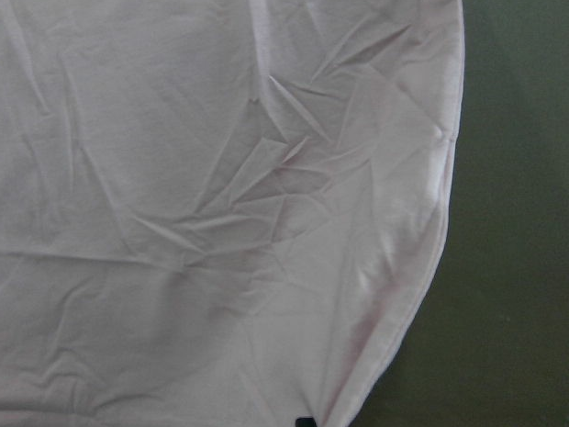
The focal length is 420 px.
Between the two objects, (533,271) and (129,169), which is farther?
(129,169)

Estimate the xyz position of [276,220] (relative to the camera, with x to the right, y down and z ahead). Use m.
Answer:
(-0.004, 0.004, 0.238)

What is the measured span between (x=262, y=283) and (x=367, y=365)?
3.45 inches

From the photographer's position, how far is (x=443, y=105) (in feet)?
0.720

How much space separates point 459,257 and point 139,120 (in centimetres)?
19.8

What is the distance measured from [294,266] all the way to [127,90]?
0.147 m

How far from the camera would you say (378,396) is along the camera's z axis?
9.05 inches

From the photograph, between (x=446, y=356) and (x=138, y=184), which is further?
(x=138, y=184)

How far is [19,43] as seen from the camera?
10.68 inches

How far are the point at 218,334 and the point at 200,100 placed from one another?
5.31 inches

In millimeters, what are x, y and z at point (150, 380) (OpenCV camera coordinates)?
(-74, 93, 237)

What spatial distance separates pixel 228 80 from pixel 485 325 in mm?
193

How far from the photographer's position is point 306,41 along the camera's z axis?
23.6 centimetres

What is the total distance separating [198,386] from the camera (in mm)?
231

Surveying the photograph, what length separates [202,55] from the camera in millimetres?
248

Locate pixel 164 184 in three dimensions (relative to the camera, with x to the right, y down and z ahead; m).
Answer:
(-0.070, -0.017, 0.249)

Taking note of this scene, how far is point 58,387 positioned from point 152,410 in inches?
2.29

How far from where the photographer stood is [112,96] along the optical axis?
0.848ft

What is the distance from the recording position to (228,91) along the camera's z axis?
0.244 metres

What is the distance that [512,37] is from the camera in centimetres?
21.6

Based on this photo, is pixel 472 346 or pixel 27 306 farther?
pixel 27 306
